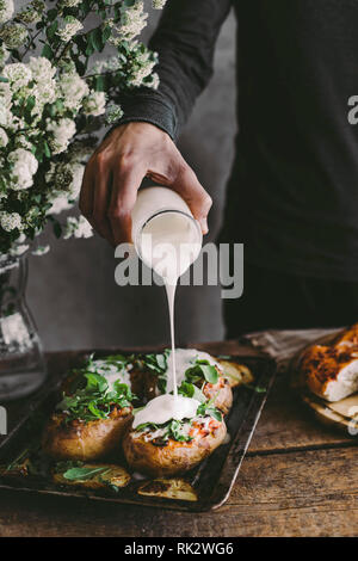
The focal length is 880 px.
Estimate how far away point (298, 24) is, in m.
0.979
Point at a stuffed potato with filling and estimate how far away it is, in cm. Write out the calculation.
Pixel: (90, 413)
Edge pixels: (63, 458), (121, 361)
Size in pixels = sqrt((121 - 63)**2 + (458 - 361)**2) = 113 px
Physical size ~ 10.0 cm
Depth = focal length * physical size / size in pixels = 880 * 10.0 / 113 = 77.9 cm
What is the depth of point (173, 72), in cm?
93.0
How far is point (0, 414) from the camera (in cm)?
87.6
